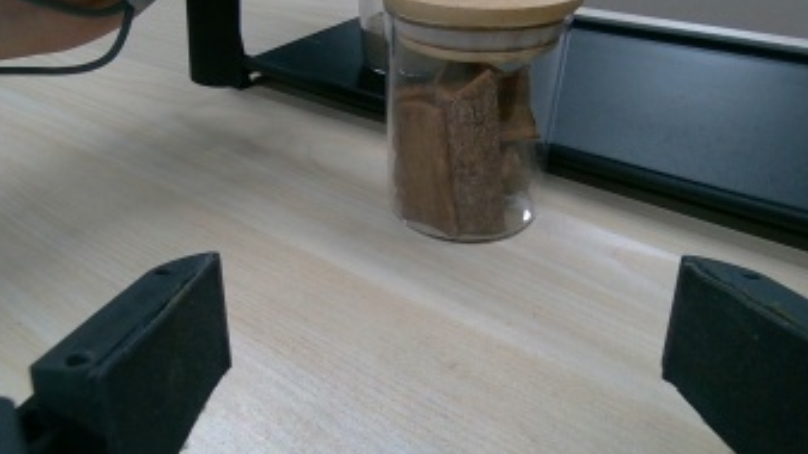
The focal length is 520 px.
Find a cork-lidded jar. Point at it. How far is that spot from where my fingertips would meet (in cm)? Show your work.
Where the fingertips would meet: at (437, 272), depth ≈ 11.2 cm
Cork-lidded jar: at (479, 15), depth ≈ 14.9 cm
Ahead = object depth − fingertip depth = 14.9 − 11.2 = 3.7 cm
Right of the fingertips ≈ 1.5 cm
Down from the fingertips ≈ -7.1 cm
Total distance = √(ahead² + right² + down²) = √(3.7² + 1.5² + (-7.1)²) = 8.1 cm
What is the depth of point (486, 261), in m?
0.194
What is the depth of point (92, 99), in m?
0.317
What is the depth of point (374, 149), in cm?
26.3
